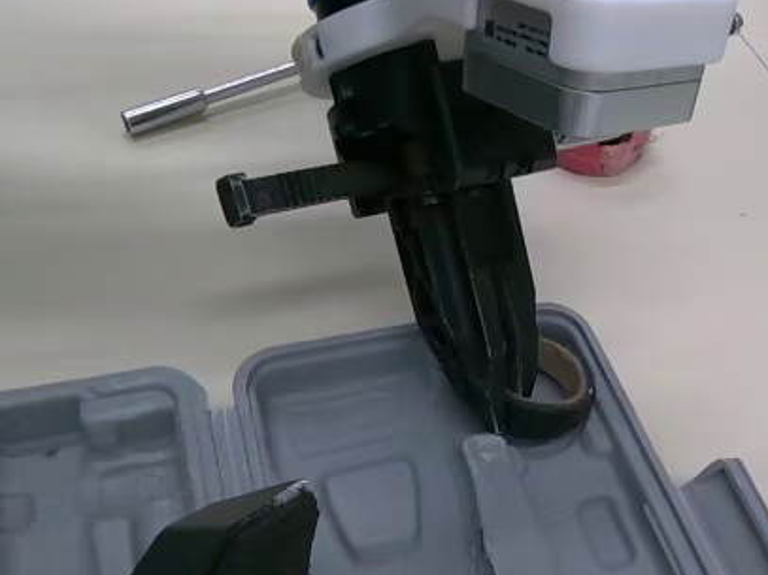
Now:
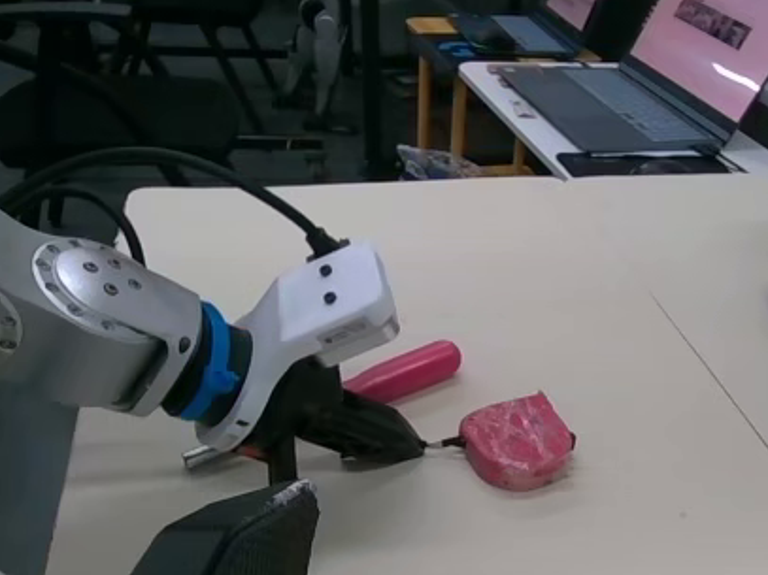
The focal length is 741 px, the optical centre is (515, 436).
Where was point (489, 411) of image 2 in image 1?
hidden
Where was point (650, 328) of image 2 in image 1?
hidden
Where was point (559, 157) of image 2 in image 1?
out of view
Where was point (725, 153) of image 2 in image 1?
out of view
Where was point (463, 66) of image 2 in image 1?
out of view
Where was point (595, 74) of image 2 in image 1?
out of view
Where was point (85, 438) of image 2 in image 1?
out of view
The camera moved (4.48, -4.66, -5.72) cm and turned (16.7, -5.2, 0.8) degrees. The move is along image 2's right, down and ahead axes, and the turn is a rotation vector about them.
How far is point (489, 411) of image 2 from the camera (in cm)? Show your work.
In image 1: hidden, so can't triangulate
Estimated depth ≈ 42.5 cm
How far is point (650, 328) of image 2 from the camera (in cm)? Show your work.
In image 1: hidden, so can't triangulate
Estimated depth ≈ 54.7 cm
